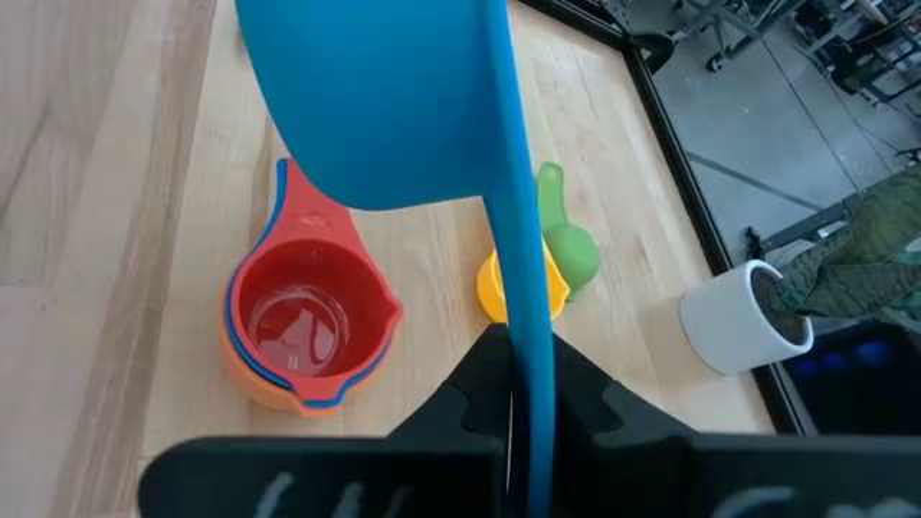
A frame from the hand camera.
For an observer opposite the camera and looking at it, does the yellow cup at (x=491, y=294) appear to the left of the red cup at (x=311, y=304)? Yes
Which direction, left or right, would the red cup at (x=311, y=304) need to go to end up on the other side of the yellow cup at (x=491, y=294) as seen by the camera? Right
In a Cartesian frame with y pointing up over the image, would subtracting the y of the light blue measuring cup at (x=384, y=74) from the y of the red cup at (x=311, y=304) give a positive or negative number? Negative
